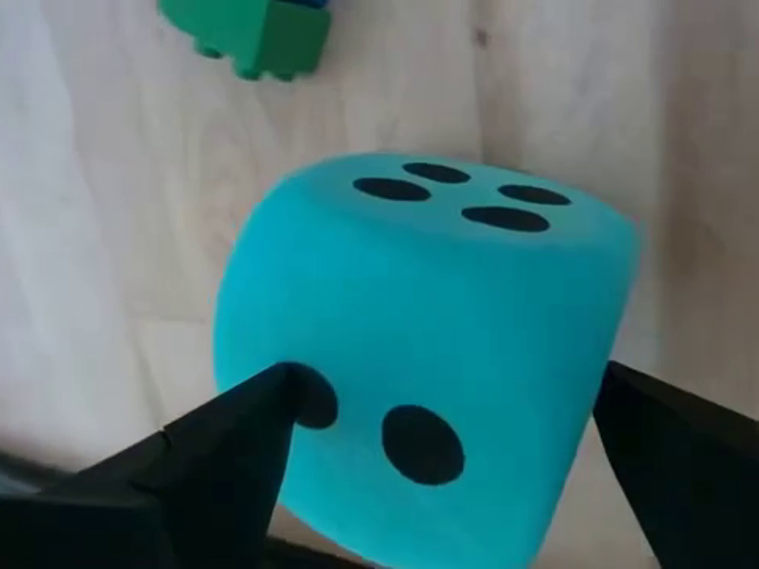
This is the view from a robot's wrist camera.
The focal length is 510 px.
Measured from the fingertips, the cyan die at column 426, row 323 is 2.9 centimetres away.
